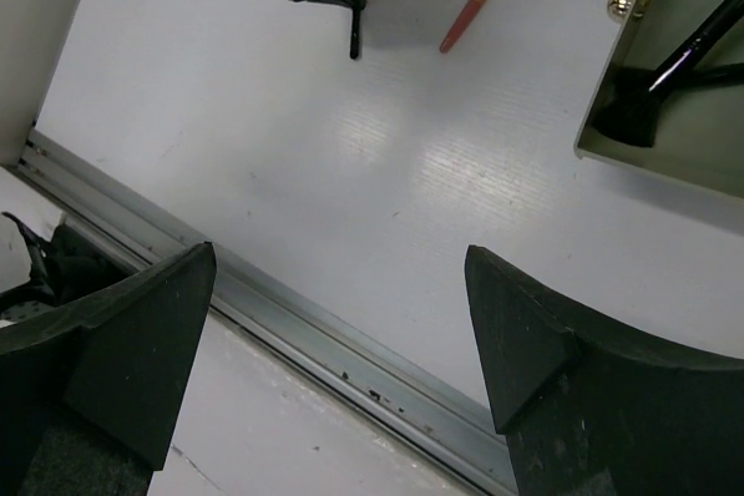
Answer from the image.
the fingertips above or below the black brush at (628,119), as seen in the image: below
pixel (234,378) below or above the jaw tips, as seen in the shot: below
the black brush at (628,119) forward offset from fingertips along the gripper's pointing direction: 6.9 in
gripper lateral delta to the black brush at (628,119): right 7.6 in
